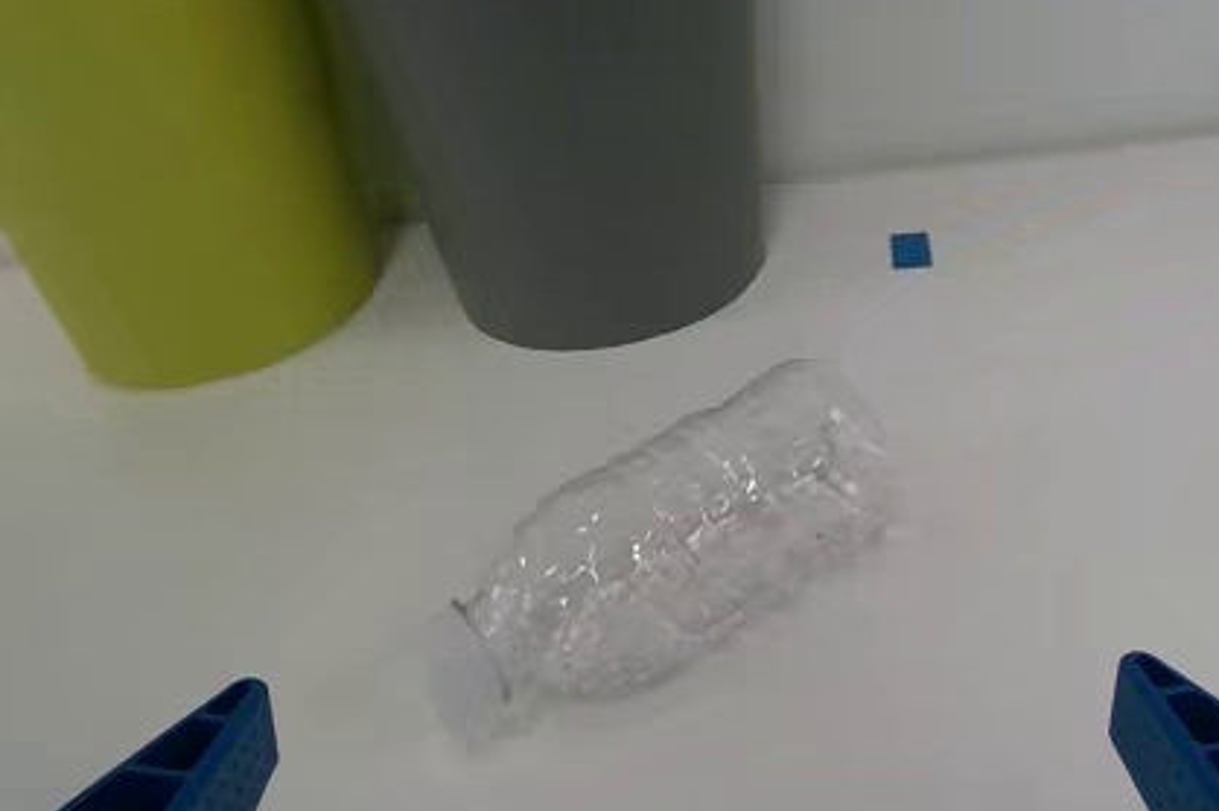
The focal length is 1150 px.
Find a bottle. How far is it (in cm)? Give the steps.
Location: (634, 573)
Edge pixels: (609, 463), (710, 644)
Span in the image = √((710 - 609)² + (644 - 463)²) = 207 px
True span ≈ 6.7 cm
Depth = focal length · true span / span in the image = 1150 · 6.7 / 207 = 37.2 cm
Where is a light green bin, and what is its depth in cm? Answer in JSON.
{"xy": [173, 156], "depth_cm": 49.9}
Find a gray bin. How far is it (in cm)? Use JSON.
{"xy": [561, 27], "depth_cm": 44.0}
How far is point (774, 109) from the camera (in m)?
0.649
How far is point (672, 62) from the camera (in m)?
0.467
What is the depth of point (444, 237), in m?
0.531
